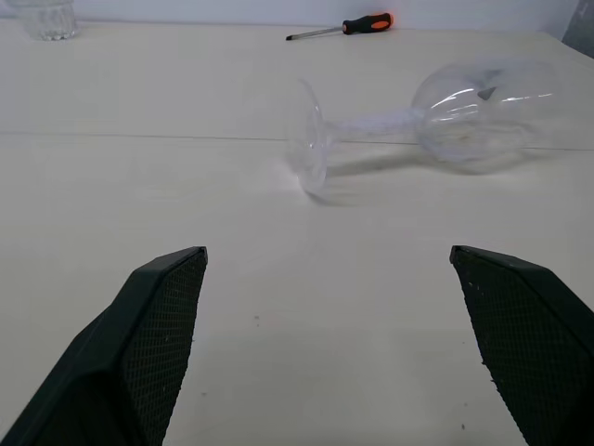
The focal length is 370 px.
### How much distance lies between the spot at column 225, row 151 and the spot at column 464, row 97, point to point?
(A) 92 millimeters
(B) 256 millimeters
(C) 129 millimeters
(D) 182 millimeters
(D)

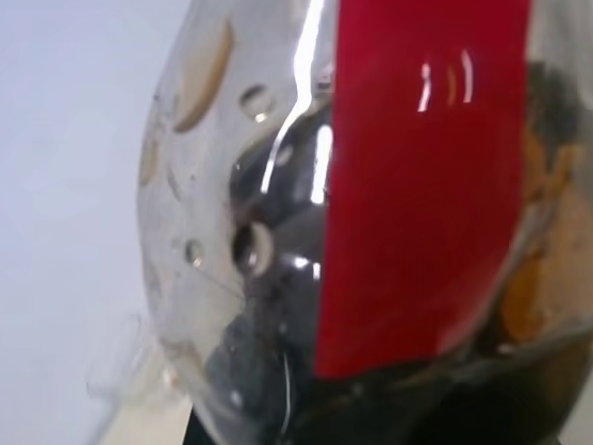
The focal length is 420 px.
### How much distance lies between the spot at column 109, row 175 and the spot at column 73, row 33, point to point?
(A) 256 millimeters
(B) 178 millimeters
(B)

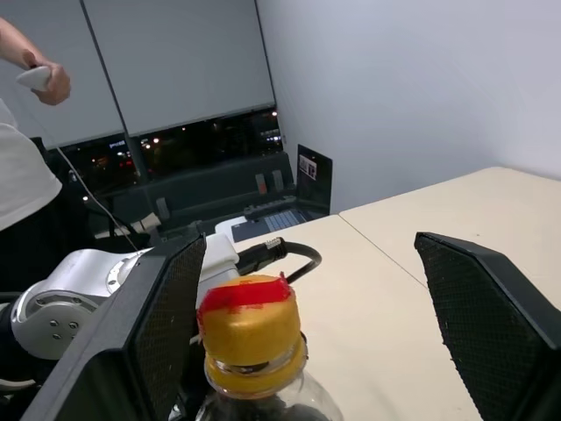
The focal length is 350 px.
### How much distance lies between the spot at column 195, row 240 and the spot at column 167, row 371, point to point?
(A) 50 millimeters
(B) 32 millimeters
(B)

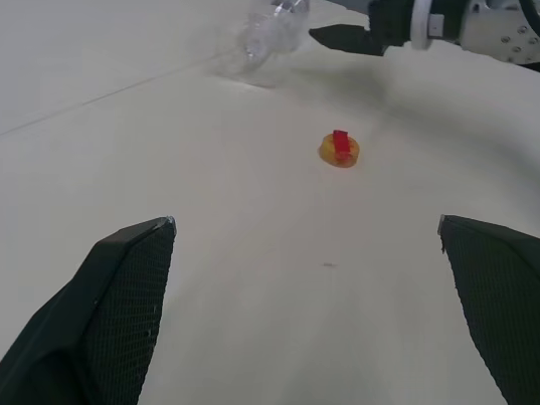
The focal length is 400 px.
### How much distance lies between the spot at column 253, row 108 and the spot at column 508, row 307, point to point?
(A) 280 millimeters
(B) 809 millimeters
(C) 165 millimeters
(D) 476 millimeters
(A)

